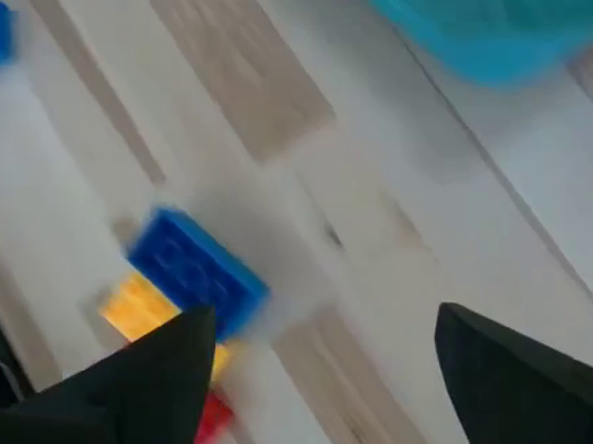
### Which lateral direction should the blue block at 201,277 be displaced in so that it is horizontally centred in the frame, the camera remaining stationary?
right

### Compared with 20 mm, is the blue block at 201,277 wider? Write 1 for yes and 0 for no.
1

